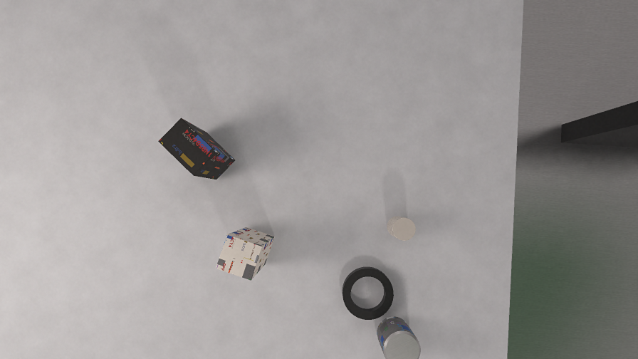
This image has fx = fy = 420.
Estimate how far from the lens the can at (397, 339) is. Round it.
83 centimeters.
Looking at this photo, what's the depth of the spot at (374, 272)? Round it.
92 centimeters.
Report the point-to-point distance between the box at (245, 252) and the spot at (397, 318). Round it.
39 centimeters.
What depth does the camera see the box at (245, 252) at? Round it.
76 centimeters.
Judge whether the spot at (371, 304) lies more than 40 centimeters away from the camera.
Yes.
If you measured straight from the can at (397, 339) to the spot at (374, 272) with a ruler, what would you get? Round it.
15 centimeters.
